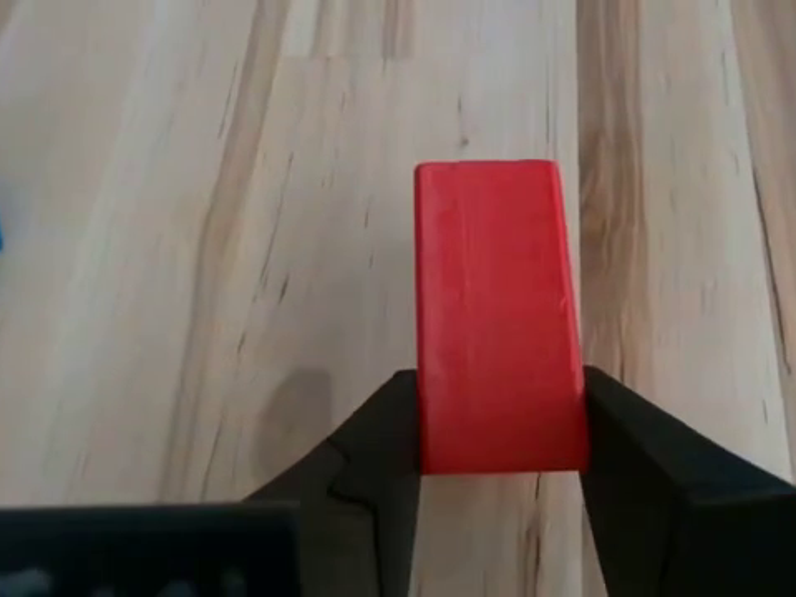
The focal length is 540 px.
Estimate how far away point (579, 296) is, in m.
0.131
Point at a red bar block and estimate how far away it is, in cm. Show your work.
Pixel: (501, 373)
Opposite edges: (494, 162), (505, 472)
Apparent size = √((505 − 494)² + (472 − 162)²) = 310 px
Physical size ≈ 5.9 cm
Depth = focal length × physical size / apparent size = 540 × 5.9 / 310 = 10.3 cm
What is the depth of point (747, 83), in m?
0.147
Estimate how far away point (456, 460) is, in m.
0.091
